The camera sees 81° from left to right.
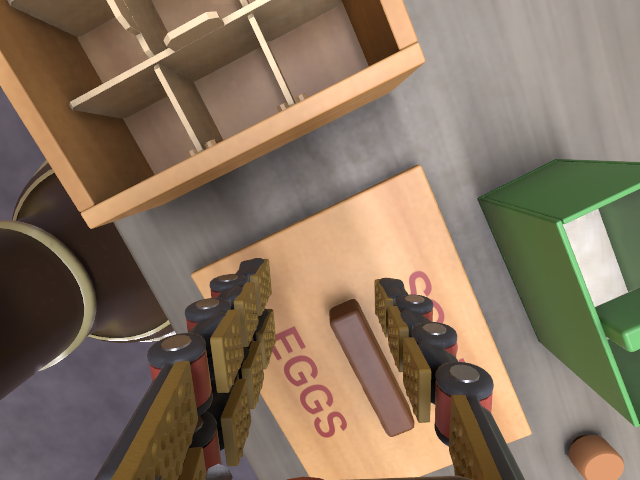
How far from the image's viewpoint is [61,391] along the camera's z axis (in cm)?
119.0

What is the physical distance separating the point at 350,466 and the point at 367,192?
216 mm

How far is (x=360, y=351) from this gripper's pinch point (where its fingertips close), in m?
0.093

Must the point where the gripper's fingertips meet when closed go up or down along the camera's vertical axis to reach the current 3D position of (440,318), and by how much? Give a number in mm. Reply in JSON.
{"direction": "down", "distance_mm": 22}

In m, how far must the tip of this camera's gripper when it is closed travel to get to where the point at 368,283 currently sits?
0.100

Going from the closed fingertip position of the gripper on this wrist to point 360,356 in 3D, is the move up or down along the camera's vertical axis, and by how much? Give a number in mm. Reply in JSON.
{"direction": "down", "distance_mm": 43}

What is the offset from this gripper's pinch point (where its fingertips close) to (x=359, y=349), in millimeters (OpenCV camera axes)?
(24, 38, 80)

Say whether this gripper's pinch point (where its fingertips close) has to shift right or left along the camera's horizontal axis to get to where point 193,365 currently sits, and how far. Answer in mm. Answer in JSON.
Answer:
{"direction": "left", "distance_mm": 35}

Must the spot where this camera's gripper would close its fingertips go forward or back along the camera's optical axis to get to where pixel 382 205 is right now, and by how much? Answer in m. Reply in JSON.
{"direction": "forward", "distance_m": 0.082}

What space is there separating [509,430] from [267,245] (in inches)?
9.15

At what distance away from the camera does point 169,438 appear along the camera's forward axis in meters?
0.076

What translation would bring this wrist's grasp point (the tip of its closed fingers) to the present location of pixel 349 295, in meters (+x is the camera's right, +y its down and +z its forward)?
(0.019, 0.005, 0.097)

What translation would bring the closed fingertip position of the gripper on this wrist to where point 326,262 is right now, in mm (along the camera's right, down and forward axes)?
(3, -18, 92)

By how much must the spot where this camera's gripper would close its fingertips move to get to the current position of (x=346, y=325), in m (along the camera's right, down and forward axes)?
(0.015, 0.021, 0.076)

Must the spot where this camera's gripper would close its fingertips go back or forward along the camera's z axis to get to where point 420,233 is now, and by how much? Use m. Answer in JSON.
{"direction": "forward", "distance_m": 0.086}

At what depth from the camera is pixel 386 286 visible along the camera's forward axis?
0.170 m

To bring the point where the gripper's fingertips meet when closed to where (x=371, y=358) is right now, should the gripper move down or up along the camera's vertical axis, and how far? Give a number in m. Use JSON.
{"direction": "down", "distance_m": 0.044}

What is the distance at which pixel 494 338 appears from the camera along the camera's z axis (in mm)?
286

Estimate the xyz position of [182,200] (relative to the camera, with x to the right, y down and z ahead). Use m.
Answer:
(-0.097, -0.028, 0.263)

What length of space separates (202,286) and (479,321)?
19.7 centimetres
